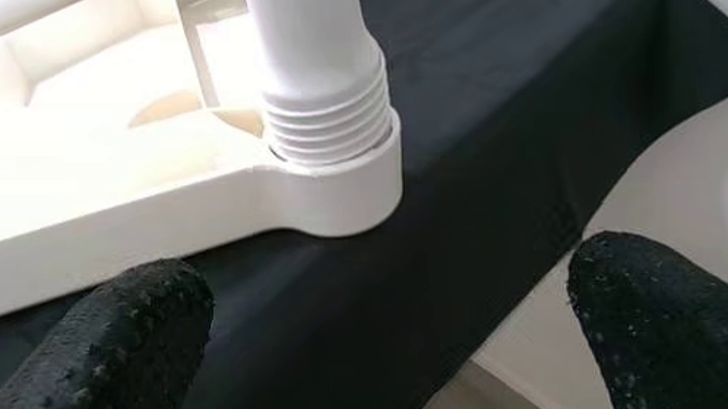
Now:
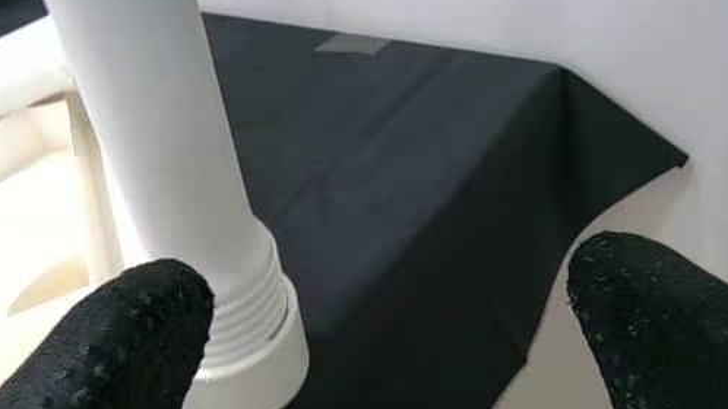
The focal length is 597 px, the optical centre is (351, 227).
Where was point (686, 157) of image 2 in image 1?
out of view
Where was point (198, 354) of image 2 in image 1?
on the gripper
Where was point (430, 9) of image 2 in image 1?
out of view
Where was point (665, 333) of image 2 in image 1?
on the gripper
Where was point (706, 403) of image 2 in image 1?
on the gripper
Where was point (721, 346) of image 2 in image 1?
on the gripper
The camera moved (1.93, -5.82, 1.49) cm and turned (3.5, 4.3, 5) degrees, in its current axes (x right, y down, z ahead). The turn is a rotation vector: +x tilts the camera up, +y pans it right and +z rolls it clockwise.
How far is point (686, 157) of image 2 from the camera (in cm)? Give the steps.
In image 1: out of view, so can't triangulate
Estimated depth ≈ 40.2 cm
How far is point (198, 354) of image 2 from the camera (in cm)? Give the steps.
In image 1: it moves with the camera, so can't triangulate
Estimated depth ≈ 9.8 cm
